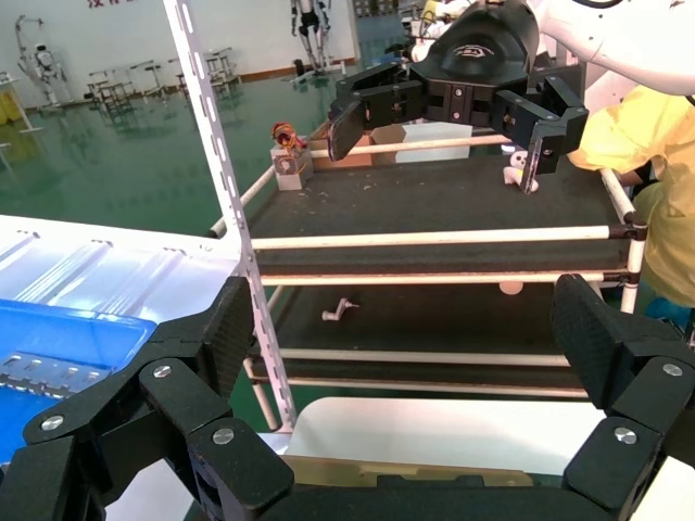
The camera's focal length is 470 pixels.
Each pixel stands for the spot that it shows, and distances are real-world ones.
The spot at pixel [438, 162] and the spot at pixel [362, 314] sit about 0.58 m from each other.
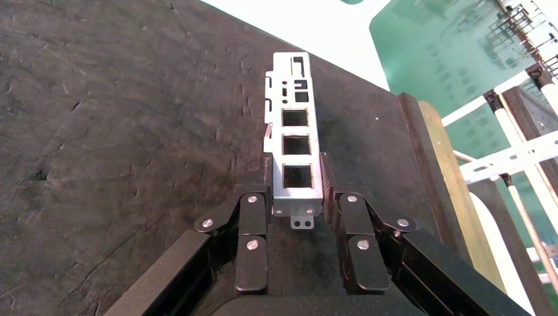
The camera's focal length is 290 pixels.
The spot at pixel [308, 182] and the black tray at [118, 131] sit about 0.10 m from each other.
